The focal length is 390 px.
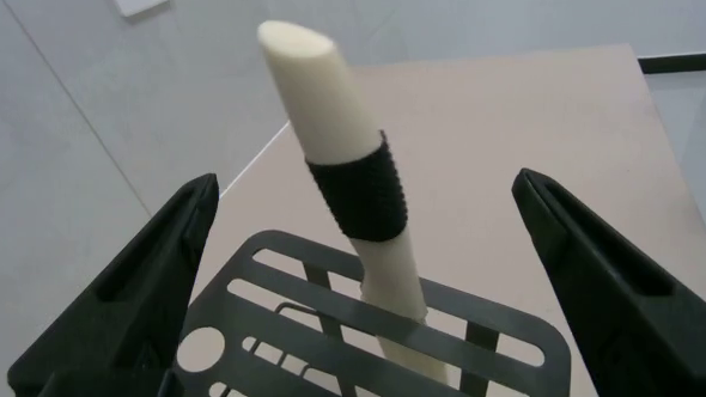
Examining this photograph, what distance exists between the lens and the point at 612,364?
8.5 cm

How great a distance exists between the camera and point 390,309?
0.145 metres

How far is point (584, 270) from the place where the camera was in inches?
3.74

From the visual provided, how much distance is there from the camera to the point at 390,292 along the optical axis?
0.451ft

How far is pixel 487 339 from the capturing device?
143 mm

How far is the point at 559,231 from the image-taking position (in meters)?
0.105
